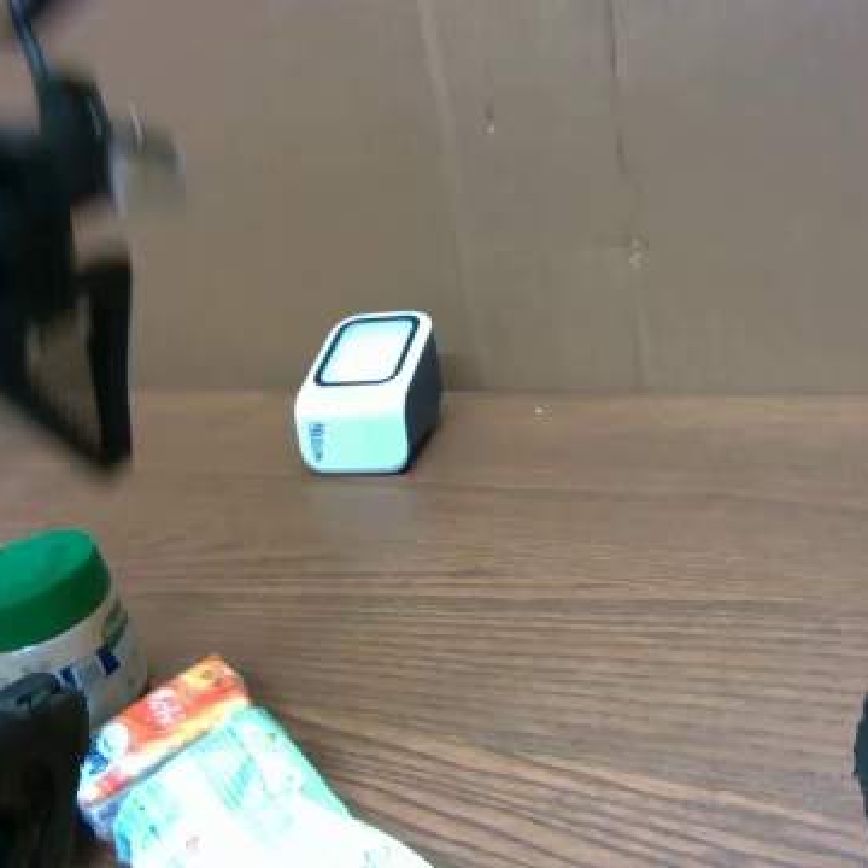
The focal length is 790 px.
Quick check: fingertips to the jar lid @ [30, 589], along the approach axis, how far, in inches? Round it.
8in along the approach axis.
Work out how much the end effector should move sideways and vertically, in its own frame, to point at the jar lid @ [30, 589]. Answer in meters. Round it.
You'd move 0.20m to the left and 0.14m down.
